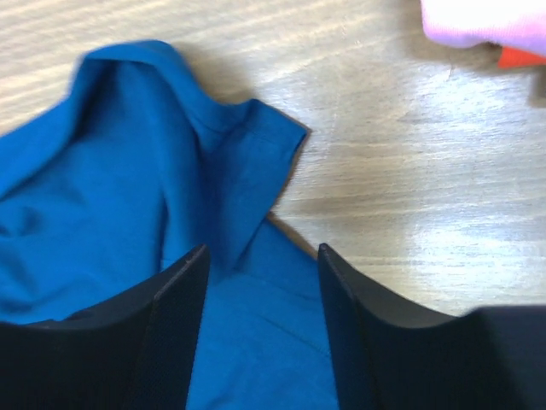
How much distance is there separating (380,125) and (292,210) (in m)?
0.065

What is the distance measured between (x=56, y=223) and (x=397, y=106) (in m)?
0.240

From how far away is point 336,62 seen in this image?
16.4 centimetres

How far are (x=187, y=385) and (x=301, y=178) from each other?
114mm

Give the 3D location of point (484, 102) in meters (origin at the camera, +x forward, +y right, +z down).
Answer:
(0.151, 0.095, -0.048)

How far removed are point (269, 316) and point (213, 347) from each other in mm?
52

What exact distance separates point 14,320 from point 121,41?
0.232 m

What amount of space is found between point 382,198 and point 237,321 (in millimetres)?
121

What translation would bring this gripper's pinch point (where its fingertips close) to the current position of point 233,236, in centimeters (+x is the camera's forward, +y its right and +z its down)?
(5.1, -1.9, -0.2)

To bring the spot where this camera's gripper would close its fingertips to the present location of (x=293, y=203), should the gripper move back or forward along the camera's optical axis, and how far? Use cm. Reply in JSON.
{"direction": "forward", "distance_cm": 4.1}

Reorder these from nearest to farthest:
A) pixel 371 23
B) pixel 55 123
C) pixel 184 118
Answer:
1. pixel 371 23
2. pixel 184 118
3. pixel 55 123

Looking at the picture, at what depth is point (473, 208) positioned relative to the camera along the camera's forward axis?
16.4 cm

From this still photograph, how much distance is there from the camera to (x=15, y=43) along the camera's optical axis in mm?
216

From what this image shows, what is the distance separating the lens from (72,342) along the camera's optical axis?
52 mm

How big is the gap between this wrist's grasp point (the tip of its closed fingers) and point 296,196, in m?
0.050

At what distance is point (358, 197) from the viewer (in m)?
0.179

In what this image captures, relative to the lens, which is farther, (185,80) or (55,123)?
(55,123)

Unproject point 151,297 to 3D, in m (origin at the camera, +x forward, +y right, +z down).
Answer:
(0.088, -0.033, 0.024)

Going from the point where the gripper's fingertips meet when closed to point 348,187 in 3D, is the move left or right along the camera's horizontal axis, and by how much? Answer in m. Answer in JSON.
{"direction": "right", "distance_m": 0.045}

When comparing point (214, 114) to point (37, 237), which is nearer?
point (214, 114)

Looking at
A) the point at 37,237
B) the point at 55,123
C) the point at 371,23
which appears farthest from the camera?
the point at 37,237

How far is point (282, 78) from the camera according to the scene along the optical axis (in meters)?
0.174

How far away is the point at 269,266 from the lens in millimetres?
200

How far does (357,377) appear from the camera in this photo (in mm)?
82

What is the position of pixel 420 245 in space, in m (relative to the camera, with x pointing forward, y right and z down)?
(0.176, 0.076, 0.020)

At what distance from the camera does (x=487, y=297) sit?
0.173m
